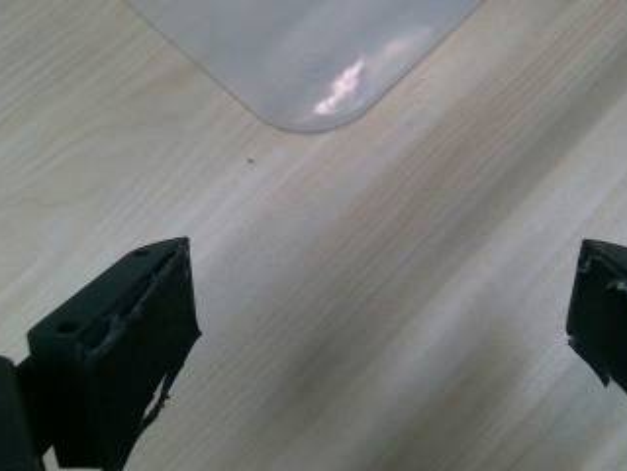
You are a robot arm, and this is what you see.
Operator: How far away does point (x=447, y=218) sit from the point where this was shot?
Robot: Approximately 5.3 in
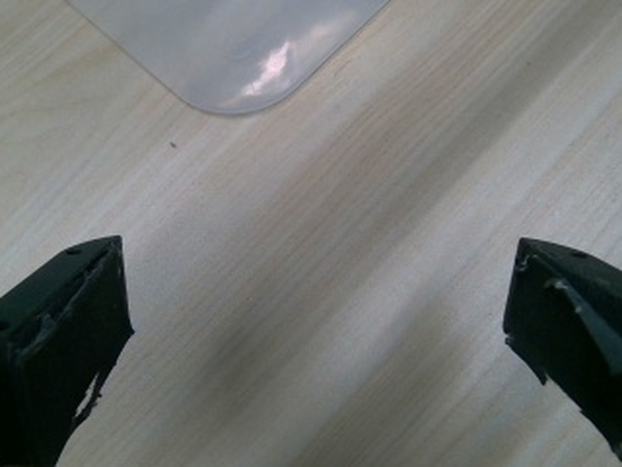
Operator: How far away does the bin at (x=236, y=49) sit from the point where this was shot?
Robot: Approximately 5.9 in
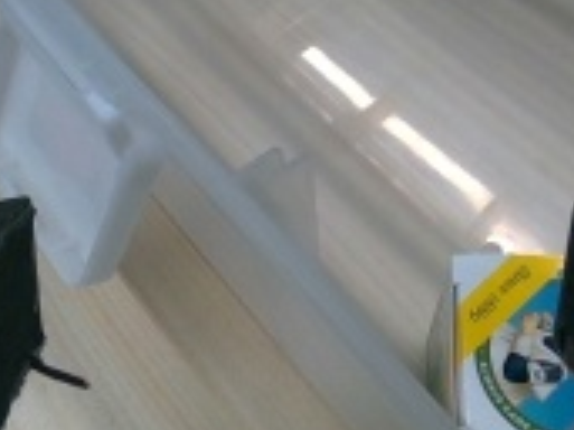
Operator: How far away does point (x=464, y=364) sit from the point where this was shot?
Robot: Approximately 6.0 in
